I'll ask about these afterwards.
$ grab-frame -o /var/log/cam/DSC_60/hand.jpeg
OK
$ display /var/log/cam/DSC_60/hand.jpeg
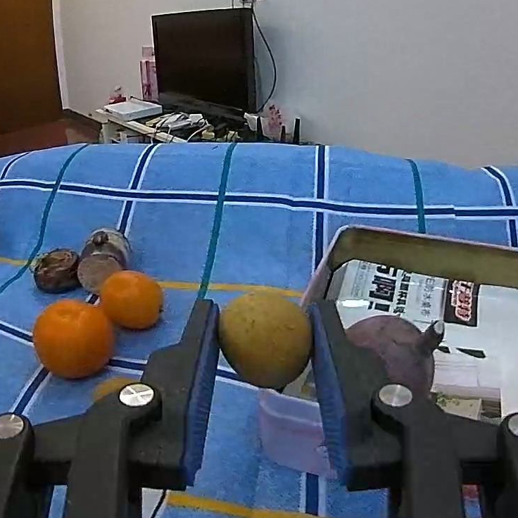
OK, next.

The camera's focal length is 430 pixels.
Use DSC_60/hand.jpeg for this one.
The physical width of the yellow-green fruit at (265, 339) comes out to 2.5 cm.
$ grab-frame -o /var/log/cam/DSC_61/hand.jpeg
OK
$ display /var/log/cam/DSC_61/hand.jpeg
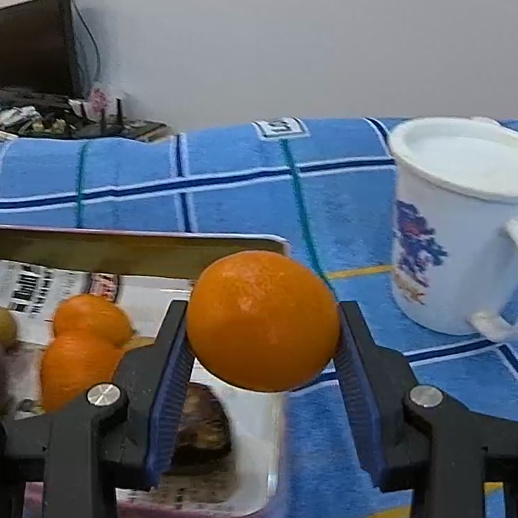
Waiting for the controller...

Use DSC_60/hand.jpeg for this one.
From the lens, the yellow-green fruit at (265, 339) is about 10.7 cm away.
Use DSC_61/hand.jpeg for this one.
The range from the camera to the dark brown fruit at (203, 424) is 14.7 cm.
